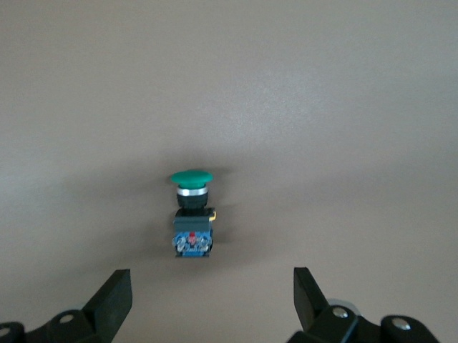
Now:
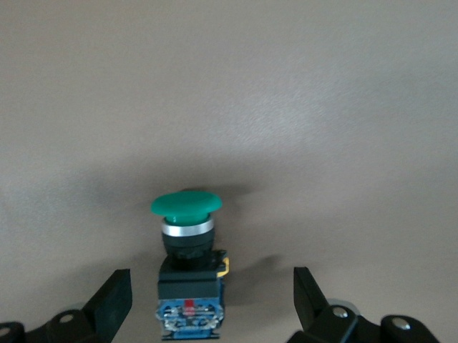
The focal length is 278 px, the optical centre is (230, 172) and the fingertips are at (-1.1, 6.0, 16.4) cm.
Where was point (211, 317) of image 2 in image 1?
[205, 244]
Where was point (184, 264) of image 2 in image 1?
[190, 212]
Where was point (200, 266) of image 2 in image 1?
[199, 214]
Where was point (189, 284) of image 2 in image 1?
[192, 224]
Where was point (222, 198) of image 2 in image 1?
[213, 174]
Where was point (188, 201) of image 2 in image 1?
[193, 175]
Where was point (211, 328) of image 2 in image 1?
[204, 250]
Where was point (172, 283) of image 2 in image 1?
[182, 223]
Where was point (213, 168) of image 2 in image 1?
[208, 156]
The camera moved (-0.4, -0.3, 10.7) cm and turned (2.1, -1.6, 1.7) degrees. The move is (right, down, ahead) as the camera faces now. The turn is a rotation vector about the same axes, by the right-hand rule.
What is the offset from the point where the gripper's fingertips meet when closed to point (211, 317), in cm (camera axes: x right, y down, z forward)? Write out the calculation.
Match in image 1: (205, 244)
Lens distortion: small
Corrected for the turn = (205, 244) rotated by (-2.1, 1.6, -1.7) degrees = (215, 255)
Parallax in y = 255 - 317 = -62 px
Pixels from centre = 255 - 172 = 83 px
Depth = (focal length · move down - pixels from centre · move ahead) / parallax = (278 · (-0.3) - 83 · 10.7) / (-62) = (-83.4 - 888.1) / (-62) = -971.5 / (-62) = 15.7 cm
Right of the camera = (x - centre x) · depth / focal length = (211 - 230) · 15.7 / 278 = -1.1 cm
Down from the camera = (y - centre y) · depth / focal length = (317 - 172) · 15.7 / 278 = 8.2 cm
Offset = (right, down, depth) - fingertips = (-1.1, 8.2, 15.7) - (-1.1, 6.0, 16.4) = (0.0, 2.2, -0.7) cm
Between the fingers? no
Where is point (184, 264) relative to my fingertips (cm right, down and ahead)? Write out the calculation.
Match in image 1: (190, 212)
Lens distortion: small
Corrected for the turn = (190, 212) rotated by (-2.1, 1.6, -1.7) degrees = (199, 223)
Parallax in y = 223 - 264 = -41 px
Pixels from centre = 223 - 172 = 51 px
Depth = (focal length · move down - pixels from centre · move ahead) / parallax = (278 · (-0.3) - 51 · 10.7) / (-41) = (-83.4 - 545.7) / (-41) = -629.1 / (-41) = 15.3 cm
Right of the camera = (x - centre x) · depth / focal length = (184 - 230) · 15.3 / 278 = -2.5 cm
Down from the camera = (y - centre y) · depth / focal length = (264 - 172) · 15.3 / 278 = 5.1 cm
Offset = (right, down, depth) - fingertips = (-2.5, 5.1, 15.3) - (-1.1, 6.0, 16.4) = (-1.4, -0.9, -1.1) cm
Between the fingers? maybe
